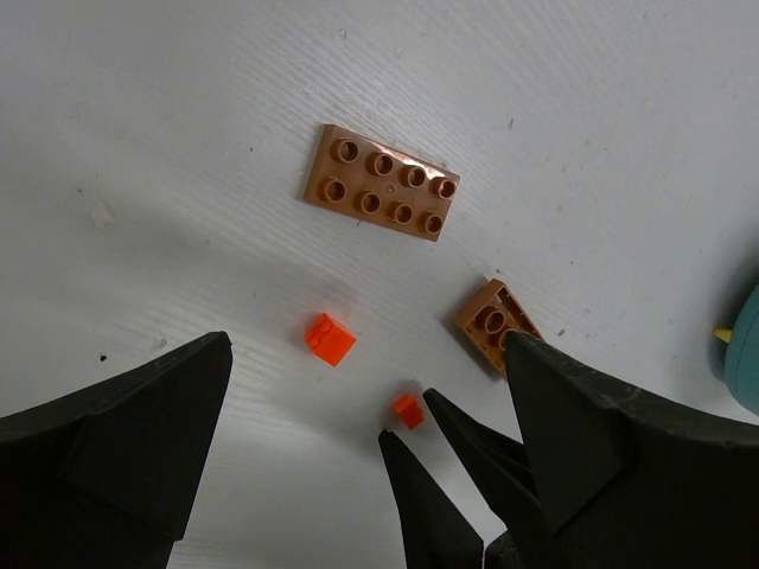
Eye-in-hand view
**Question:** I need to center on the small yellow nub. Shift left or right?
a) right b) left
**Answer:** a

